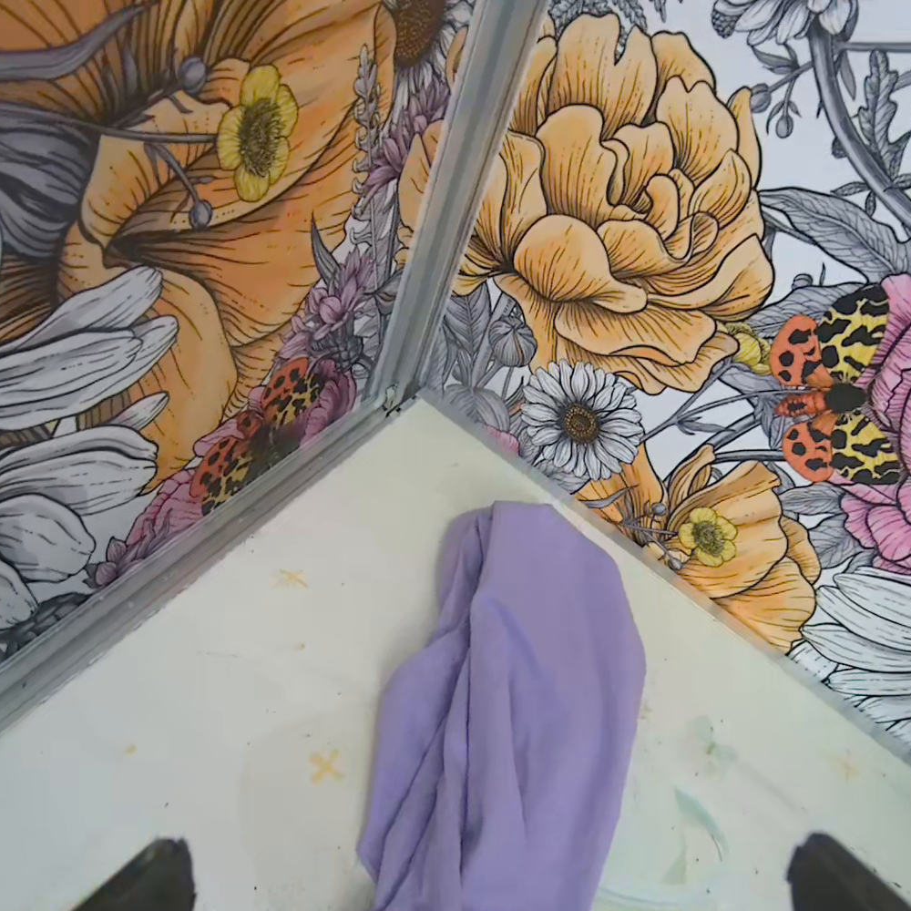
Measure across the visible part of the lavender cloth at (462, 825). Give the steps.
Physical span ~ 15.1 cm
Edges: (372, 792), (599, 877)
Span in pixels = sqrt((599 - 372)**2 + (877 - 792)**2) = 242 px
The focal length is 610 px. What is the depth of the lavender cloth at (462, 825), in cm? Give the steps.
Depth = focal length * physical span / span in pixels = 610 * 15.1 / 242 = 38.1 cm
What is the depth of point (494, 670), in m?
0.426
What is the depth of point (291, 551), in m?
0.480
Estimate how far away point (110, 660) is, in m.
0.384
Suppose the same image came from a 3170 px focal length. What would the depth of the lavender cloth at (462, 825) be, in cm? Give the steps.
Depth = focal length * physical span / span in pixels = 3170 * 15.1 / 242 = 197.8 cm
